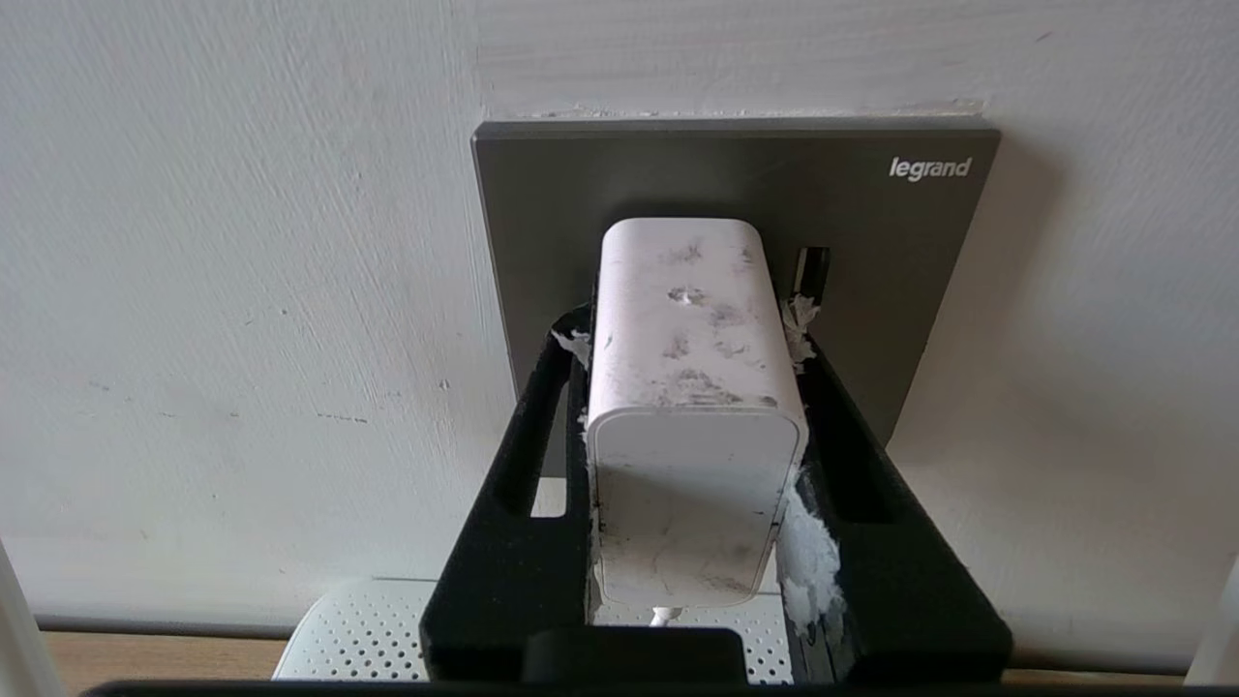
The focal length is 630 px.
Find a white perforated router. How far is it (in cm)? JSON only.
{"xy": [694, 427], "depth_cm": 8.5}
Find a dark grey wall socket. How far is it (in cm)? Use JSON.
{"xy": [858, 187], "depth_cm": 10.6}
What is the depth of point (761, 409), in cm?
8.4
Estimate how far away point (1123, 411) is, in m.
0.142
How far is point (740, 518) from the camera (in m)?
0.096
